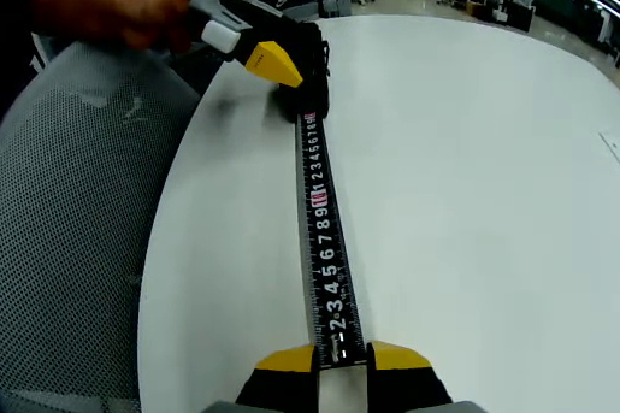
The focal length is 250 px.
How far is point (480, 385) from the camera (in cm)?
11.3
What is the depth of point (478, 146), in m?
0.203
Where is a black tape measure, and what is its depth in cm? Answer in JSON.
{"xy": [338, 341], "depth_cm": 11.4}
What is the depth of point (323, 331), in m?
0.116
